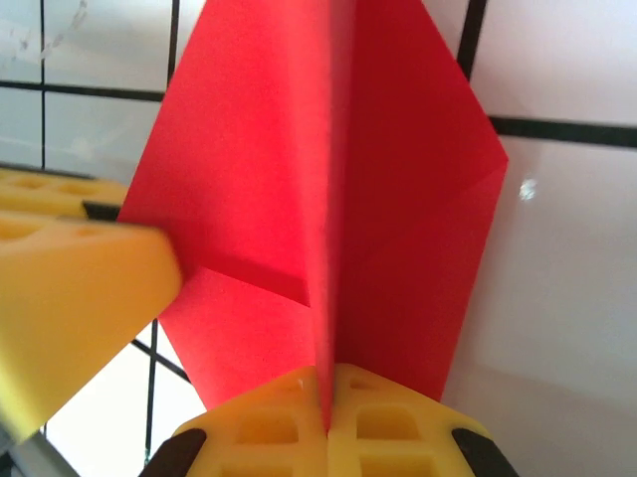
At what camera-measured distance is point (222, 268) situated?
0.333ft

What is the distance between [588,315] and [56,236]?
0.335 feet

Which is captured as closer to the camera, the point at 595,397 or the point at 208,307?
the point at 595,397

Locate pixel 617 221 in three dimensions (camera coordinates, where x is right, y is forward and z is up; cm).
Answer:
(5.5, 7.1, 0.4)

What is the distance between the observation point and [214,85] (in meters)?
0.091

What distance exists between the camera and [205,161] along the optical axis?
9.5cm

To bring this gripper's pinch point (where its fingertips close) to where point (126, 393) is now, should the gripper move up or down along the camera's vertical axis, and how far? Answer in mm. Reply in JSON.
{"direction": "down", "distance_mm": 33}

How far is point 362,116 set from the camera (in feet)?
0.270

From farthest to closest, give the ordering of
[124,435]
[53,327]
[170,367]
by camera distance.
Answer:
[124,435]
[170,367]
[53,327]

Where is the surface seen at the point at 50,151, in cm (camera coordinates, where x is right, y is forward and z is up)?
(-13.3, 19.3, 4.5)

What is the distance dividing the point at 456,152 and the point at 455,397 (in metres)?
0.056

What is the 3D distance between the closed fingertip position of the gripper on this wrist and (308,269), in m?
0.028

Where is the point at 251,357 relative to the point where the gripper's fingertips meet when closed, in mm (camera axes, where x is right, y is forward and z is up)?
(-21, 16, 2)

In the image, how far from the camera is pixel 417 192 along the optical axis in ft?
0.272

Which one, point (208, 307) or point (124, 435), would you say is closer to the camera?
point (208, 307)

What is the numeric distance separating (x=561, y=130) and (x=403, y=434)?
0.211 feet

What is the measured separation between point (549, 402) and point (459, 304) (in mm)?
26

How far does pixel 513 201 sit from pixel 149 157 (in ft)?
0.281

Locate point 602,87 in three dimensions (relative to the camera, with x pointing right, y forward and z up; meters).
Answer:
(0.051, 0.070, 0.028)

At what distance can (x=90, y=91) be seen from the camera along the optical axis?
0.166 metres

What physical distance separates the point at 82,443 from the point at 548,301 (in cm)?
23.5

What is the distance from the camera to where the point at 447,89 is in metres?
0.079

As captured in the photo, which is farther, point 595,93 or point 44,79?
point 44,79

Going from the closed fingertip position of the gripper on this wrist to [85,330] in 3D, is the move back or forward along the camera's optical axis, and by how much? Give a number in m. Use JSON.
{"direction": "back", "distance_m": 0.022}

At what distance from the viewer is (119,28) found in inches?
5.90

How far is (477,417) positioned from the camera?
0.089 meters

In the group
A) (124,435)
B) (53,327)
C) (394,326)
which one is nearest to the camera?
(53,327)
